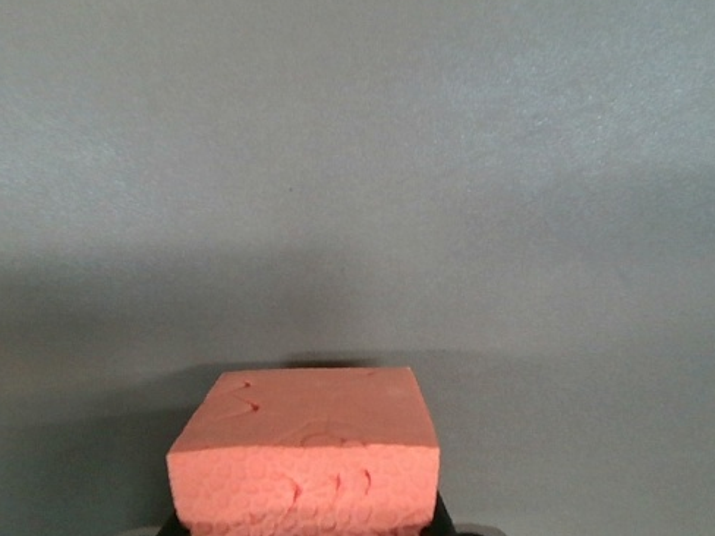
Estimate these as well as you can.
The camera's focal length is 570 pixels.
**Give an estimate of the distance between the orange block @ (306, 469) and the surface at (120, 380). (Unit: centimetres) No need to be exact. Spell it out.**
Twelve centimetres

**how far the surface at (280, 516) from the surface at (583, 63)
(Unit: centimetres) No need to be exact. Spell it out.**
Seventeen centimetres

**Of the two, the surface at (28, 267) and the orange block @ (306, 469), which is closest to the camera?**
The orange block @ (306, 469)

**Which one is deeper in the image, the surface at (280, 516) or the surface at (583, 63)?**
The surface at (583, 63)

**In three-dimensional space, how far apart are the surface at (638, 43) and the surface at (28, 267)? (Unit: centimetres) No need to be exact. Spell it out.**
Twenty-three centimetres

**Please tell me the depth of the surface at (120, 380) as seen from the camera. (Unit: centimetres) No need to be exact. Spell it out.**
Twenty-one centimetres

